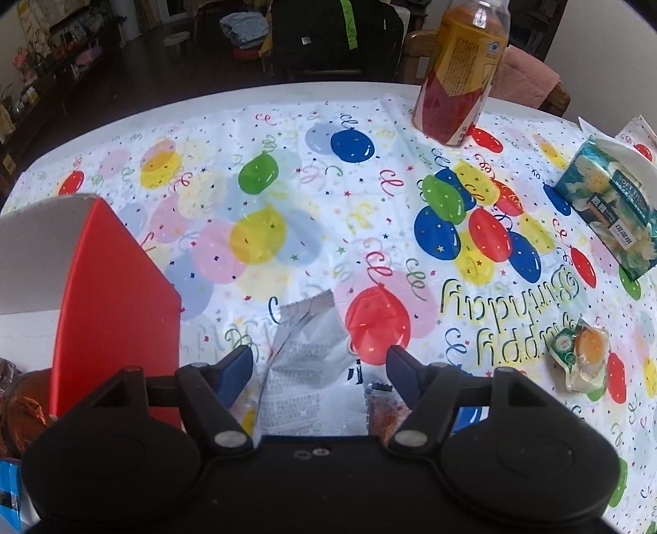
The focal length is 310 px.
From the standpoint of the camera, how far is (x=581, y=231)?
243 millimetres

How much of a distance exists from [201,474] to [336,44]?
175.6 cm

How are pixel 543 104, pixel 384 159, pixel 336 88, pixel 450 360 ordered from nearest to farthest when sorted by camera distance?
1. pixel 450 360
2. pixel 384 159
3. pixel 336 88
4. pixel 543 104

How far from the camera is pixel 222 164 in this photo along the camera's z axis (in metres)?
0.26

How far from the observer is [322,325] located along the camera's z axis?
0.14m

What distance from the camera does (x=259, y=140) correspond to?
0.27m

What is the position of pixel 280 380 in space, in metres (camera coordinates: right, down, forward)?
(-0.020, 0.048, 0.138)

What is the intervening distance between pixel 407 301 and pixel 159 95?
7.311 feet

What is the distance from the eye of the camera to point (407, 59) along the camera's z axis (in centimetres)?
51.5

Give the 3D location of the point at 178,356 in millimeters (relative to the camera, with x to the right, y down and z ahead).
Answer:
(-92, 49, 176)

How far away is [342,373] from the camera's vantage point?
0.15 metres

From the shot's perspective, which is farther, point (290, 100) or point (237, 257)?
point (290, 100)

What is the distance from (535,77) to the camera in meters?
0.46

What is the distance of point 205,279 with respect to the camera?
20.3 centimetres

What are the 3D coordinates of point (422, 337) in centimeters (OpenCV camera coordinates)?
(6.5, 3.7, 18.9)

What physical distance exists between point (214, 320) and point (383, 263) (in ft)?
0.40

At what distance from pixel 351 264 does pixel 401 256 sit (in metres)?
0.04

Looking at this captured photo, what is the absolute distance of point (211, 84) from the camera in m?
1.63

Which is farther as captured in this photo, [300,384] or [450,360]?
[450,360]

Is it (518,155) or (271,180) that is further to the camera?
(518,155)

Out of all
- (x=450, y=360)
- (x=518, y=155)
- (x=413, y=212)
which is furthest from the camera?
(x=518, y=155)

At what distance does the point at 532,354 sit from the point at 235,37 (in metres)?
2.46
